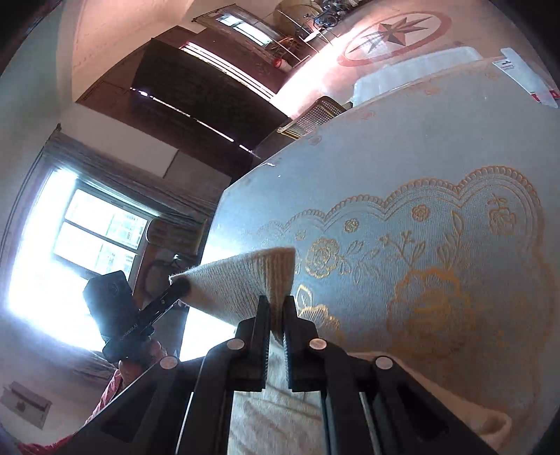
**Pick the farther one: the spot at pixel 364,208 or the spot at pixel 305,246. Answer in a sentence.**
I'd go with the spot at pixel 305,246.

**What's the spatial distance between the spot at pixel 193,243 and the spot at pixel 335,226? Answer in a sentence.**
That's roughly 228.0 centimeters.

**Distance of the spot at pixel 335,226 from the lens? Tell me briefly.**
About 24.3 centimeters from the camera.

**Out of the spot at pixel 193,243 and the spot at pixel 418,160, which is closer in? Answer in a sentence.**
The spot at pixel 418,160 is closest.

